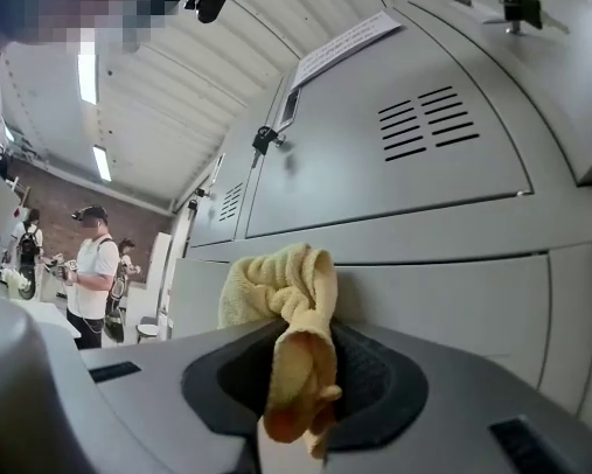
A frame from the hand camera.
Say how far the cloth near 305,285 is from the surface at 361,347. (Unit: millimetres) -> 47 millimetres
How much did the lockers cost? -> The photo can't show that.
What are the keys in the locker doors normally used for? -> Locking and unlocking the doors.
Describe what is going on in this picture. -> A gripper with dark jaws is holding a crumpled yellow cloth in front of grey lockers with vent slots and keys in their locks. On the left, a few people in white tops stand in a room with a brick-coloured wall and bright ceiling lights. One of them wears something dark on the head and holds something in front of them.
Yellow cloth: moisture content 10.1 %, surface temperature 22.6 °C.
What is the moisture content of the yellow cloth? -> The yellow cloth's moisture content is 10.1 %.
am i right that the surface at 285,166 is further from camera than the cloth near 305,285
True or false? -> true
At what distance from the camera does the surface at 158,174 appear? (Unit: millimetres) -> 2944 millimetres
